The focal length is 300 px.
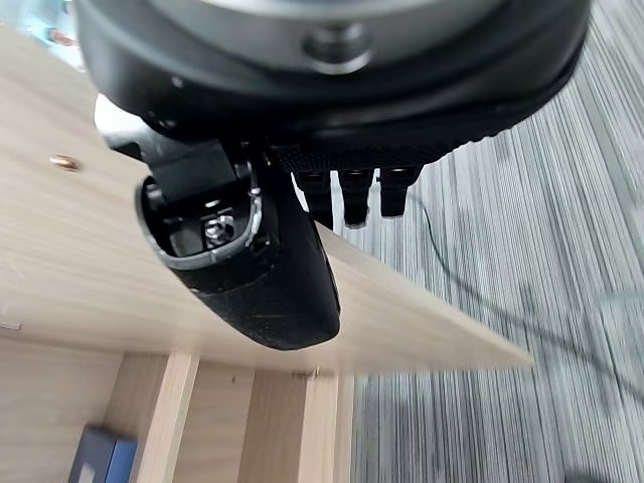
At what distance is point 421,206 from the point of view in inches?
31.79

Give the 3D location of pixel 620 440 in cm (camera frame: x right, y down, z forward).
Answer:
(43.1, 27.2, 43.1)

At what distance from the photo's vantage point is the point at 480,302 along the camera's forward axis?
0.627 m

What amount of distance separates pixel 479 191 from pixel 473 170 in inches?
2.51

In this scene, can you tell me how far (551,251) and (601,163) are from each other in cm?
18.4

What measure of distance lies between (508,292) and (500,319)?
0.056 metres

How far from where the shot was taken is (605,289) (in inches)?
19.76

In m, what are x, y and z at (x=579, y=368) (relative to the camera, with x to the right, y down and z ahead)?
(0.415, 0.188, 0.491)

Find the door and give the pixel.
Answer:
(59,263)

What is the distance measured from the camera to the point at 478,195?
713 mm

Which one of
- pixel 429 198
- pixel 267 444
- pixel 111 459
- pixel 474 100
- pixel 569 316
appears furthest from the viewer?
pixel 429 198

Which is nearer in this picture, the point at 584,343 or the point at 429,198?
the point at 584,343

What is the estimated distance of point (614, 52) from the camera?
610 mm

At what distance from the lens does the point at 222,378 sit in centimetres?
63.7

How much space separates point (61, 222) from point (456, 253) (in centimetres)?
71.1

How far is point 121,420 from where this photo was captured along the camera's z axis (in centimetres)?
51.6

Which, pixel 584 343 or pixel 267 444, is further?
pixel 267 444

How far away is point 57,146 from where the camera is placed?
0.081m
